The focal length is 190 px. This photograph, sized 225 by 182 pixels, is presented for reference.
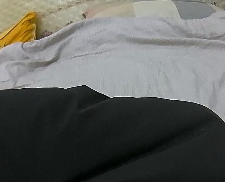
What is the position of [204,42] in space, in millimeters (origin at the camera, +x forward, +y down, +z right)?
(421, -136, 228)

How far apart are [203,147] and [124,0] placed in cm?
94.4

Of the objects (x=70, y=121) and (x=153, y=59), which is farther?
(x=153, y=59)

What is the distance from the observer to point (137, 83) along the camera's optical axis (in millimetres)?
361

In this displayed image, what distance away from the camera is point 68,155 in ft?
0.36

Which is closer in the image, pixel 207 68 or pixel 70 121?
pixel 70 121

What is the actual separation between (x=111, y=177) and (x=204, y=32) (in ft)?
1.60

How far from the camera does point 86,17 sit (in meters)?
0.84

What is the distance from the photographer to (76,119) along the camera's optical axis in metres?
0.12

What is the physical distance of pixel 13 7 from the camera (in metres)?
0.92

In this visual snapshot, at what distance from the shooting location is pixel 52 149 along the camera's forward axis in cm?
11.2

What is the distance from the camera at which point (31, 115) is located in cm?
12.3

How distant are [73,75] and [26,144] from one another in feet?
1.13

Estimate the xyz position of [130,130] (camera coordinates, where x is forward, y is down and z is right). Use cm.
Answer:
(11.7, 2.6, 1.2)

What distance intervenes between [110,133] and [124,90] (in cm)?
24.0

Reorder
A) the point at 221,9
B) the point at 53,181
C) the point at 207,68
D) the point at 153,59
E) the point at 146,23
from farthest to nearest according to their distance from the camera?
the point at 221,9 > the point at 146,23 > the point at 153,59 > the point at 207,68 > the point at 53,181

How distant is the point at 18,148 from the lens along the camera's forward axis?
113 mm
